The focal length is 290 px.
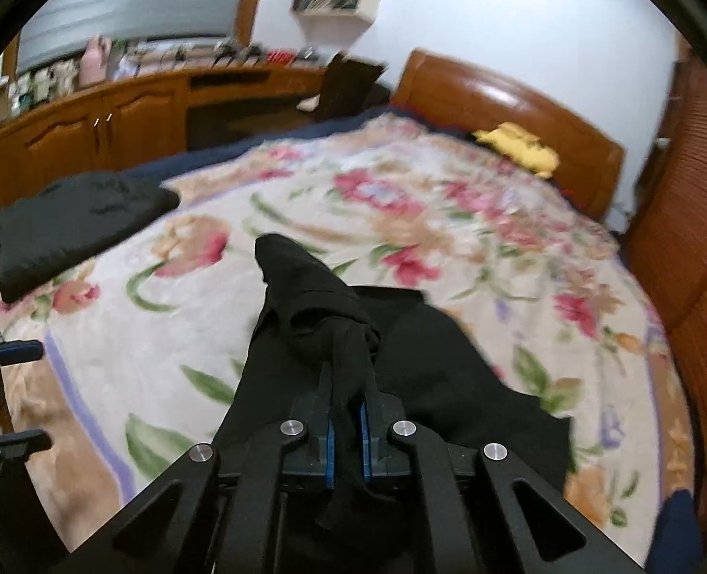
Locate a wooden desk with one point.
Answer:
(109, 114)

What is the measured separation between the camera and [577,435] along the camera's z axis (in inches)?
12.61

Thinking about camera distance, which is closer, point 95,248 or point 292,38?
point 95,248

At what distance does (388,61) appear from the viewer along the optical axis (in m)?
1.550

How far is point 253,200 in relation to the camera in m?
0.587

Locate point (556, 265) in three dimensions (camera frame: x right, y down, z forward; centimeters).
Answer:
(55.6, -5.7, 70.3)

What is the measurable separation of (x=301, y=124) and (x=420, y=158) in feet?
1.993

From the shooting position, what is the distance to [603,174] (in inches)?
48.19

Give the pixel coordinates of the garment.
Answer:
(329, 315)

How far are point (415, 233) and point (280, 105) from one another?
1326 mm

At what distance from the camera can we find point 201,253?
0.439m

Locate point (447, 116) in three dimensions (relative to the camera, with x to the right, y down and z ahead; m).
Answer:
(0.540, -0.978, 1.499)

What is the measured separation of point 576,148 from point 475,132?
62.1cm

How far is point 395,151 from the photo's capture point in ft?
3.597

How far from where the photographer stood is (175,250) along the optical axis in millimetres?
431

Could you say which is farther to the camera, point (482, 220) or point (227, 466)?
point (482, 220)

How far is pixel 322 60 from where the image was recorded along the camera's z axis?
1704mm

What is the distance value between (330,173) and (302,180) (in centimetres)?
10.9

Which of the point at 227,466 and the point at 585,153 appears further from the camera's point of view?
the point at 585,153
